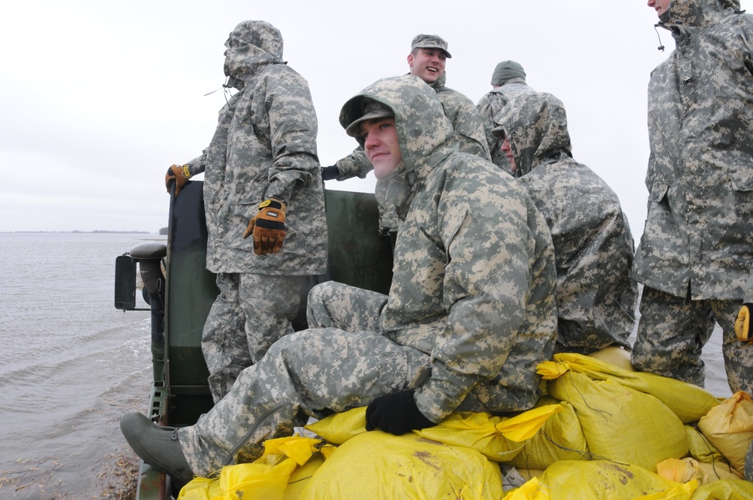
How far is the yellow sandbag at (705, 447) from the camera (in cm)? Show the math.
Edges: (686, 425), (721, 461)
Physical size ~ 20.8 cm
Size in the image = sqrt((721 - 686)**2 + (461 - 425)**2) = 50 px
Focal length ~ 640 px
Depth = focal length * physical size / size in the image = 640 * 20.8 / 50 = 266.2 cm
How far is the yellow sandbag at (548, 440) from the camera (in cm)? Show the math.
Edges: (513, 458), (590, 457)
Physical size ~ 29.8 cm
Size in the image = sqrt((590 - 513)**2 + (458 - 457)**2) = 77 px
Depth = focal length * physical size / size in the image = 640 * 29.8 / 77 = 247.7 cm
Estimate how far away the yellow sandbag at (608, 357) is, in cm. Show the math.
Edges: (588, 354), (633, 370)
Physical size ~ 22.1 cm
Size in the image = sqrt((633 - 588)**2 + (370 - 354)**2) = 48 px
Depth = focal length * physical size / size in the image = 640 * 22.1 / 48 = 294.7 cm
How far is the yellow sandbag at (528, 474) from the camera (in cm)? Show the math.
Edges: (516, 469), (544, 469)
Physical size ~ 10.9 cm
Size in the image = 544 - 516 = 28 px
Depth = focal length * physical size / size in the image = 640 * 10.9 / 28 = 249.1 cm
